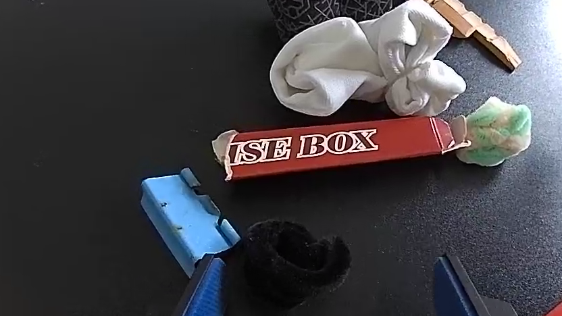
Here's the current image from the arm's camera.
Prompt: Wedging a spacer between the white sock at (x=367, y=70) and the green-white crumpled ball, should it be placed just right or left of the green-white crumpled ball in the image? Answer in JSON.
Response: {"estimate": "left"}

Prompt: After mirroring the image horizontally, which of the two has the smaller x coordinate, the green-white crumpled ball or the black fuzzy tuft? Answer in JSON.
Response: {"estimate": "the green-white crumpled ball"}

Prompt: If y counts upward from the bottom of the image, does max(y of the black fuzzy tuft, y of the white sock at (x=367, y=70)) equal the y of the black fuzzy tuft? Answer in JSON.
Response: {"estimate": "no"}

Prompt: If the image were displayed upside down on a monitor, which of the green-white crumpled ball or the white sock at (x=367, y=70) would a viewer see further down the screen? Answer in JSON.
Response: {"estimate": "the white sock"}

